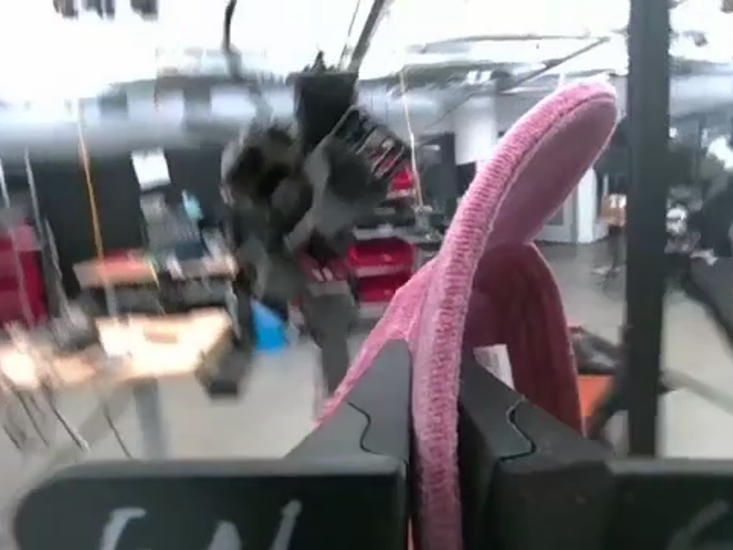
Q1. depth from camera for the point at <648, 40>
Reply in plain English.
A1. The point at <648, 40> lies at roughly 53.9 centimeters from the camera.

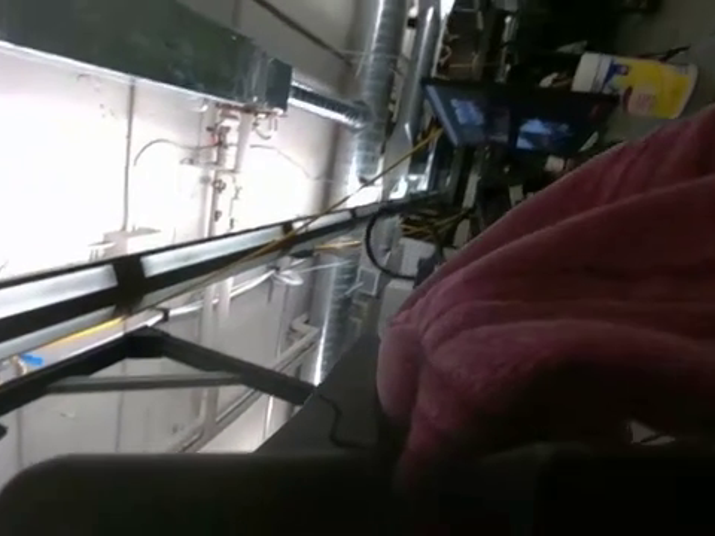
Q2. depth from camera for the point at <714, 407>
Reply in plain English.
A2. The point at <714, 407> lies at roughly 7.0 centimeters from the camera.

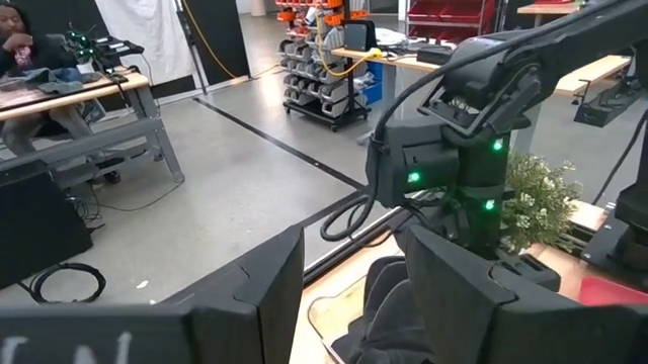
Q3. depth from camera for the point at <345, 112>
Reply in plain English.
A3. The point at <345, 112> lies at roughly 354.5 centimeters from the camera.

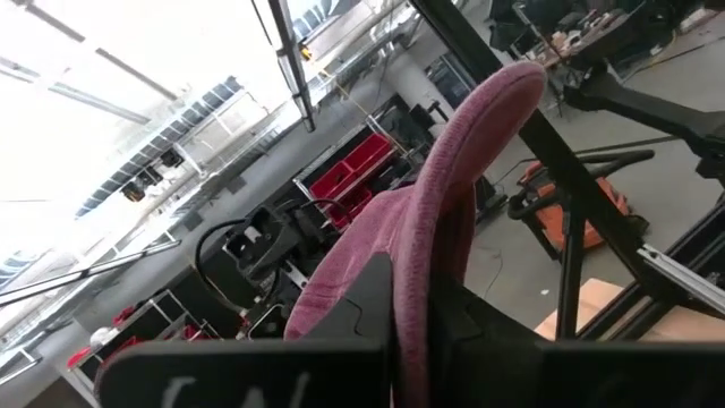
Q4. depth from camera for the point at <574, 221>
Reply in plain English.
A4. The point at <574, 221> lies at roughly 56.1 centimeters from the camera.

